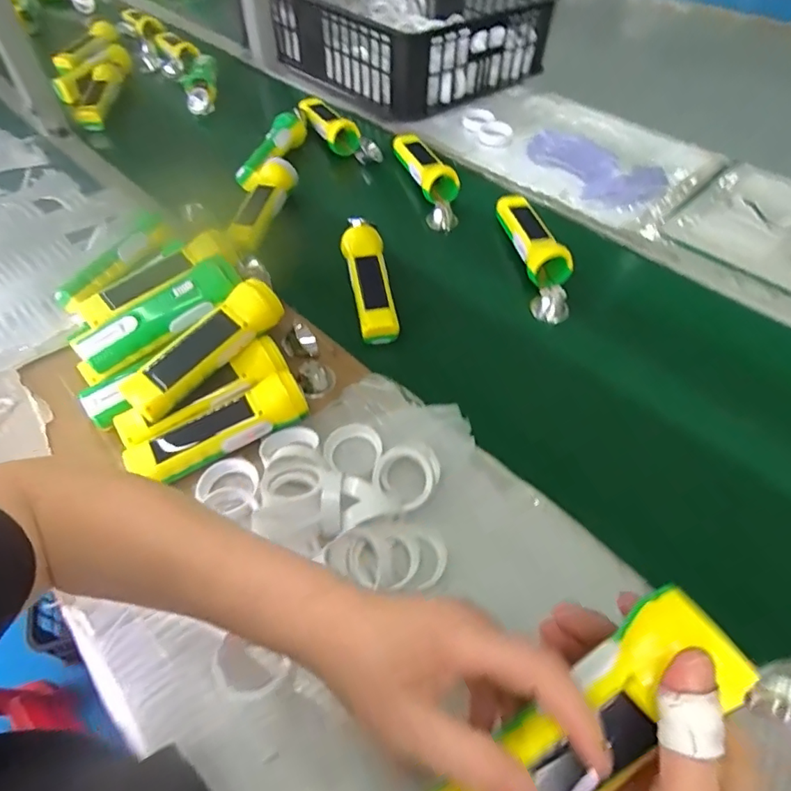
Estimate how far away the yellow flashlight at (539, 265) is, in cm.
66.7
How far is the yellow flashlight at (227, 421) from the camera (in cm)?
47.6
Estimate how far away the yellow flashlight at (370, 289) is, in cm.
62.5
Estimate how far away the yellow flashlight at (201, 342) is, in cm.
48.8
